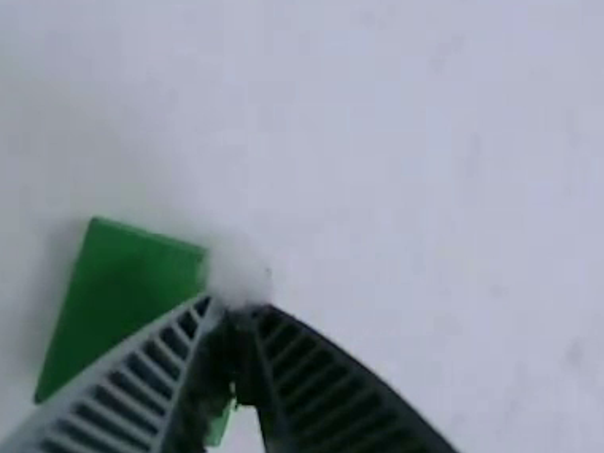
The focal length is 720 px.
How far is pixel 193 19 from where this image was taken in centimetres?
14.6

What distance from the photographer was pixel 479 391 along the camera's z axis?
0.526ft

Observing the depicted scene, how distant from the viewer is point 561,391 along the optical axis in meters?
0.165

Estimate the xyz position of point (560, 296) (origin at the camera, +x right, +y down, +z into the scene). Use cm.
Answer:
(5.8, 1.6, 16.6)

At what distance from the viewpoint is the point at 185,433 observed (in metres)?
0.099

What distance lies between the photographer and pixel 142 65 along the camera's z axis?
144 mm

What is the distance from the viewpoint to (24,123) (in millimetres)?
138

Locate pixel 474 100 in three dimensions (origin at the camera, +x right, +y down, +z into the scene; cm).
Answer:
(3.9, -2.8, 16.2)

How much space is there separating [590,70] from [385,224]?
6.3 cm

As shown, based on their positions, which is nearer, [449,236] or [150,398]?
[150,398]

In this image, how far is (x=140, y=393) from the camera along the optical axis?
9.9cm

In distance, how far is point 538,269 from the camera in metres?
0.165

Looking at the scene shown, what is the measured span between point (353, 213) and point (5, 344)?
74 mm

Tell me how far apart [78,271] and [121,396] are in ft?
0.136

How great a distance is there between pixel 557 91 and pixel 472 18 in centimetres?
2.6

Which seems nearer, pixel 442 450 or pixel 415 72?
pixel 442 450

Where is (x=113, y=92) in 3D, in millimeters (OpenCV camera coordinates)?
(-38, -27, 142)

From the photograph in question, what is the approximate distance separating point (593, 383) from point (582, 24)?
83 mm

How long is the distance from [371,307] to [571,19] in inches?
3.25

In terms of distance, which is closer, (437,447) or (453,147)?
(437,447)

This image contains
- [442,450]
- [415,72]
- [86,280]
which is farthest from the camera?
[415,72]

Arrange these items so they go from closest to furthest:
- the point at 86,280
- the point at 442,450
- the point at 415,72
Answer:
the point at 442,450 < the point at 86,280 < the point at 415,72

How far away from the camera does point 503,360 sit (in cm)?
16.2
